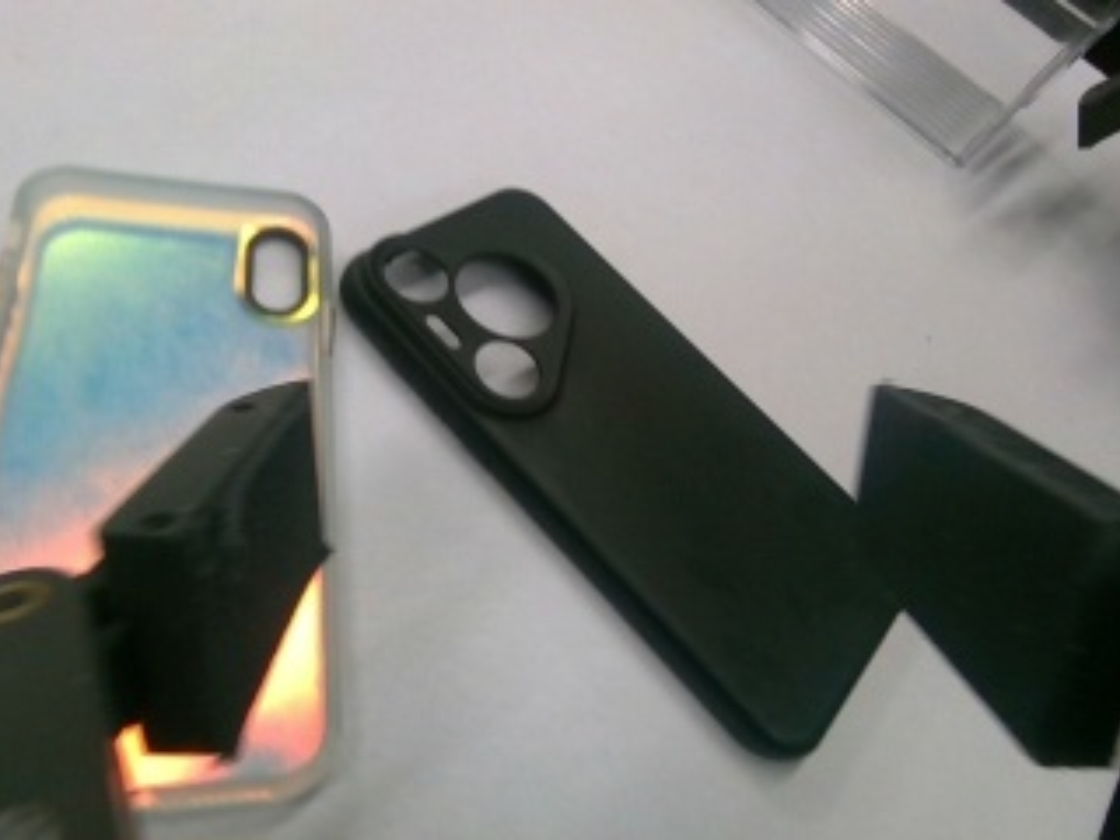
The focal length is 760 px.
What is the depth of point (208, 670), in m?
0.071
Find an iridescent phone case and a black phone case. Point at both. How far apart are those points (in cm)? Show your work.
Iridescent phone case: pixel (138, 330), depth ≈ 18.1 cm
Black phone case: pixel (663, 481), depth ≈ 19.4 cm
Gap across the image ≈ 13.4 cm
Depth gap = 19.4 − 18.1 = 1.3 cm
Distance = √(gap across the image² + depth gap²) = √(13.4² + 1.3²) = 13.5 cm
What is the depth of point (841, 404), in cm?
24.6
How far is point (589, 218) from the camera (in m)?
0.254
